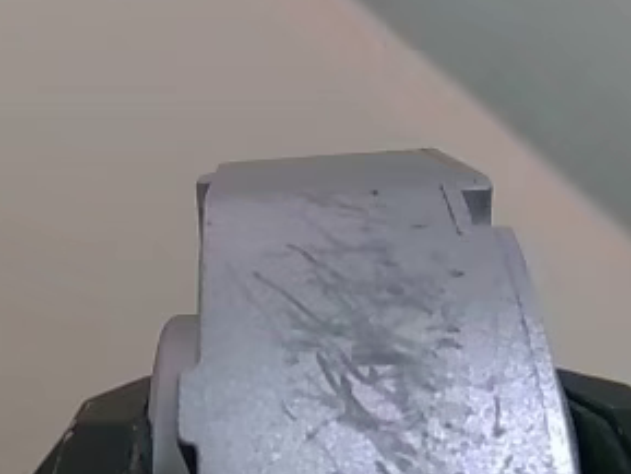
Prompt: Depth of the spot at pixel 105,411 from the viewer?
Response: roughly 86 mm

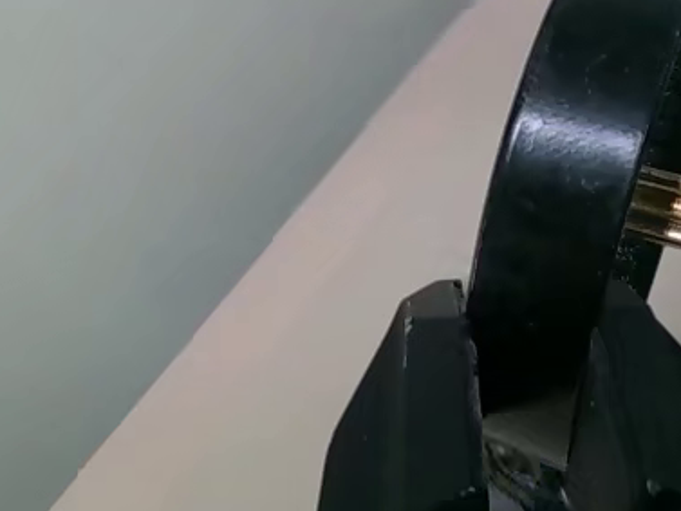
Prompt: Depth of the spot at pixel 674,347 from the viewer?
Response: roughly 71 mm

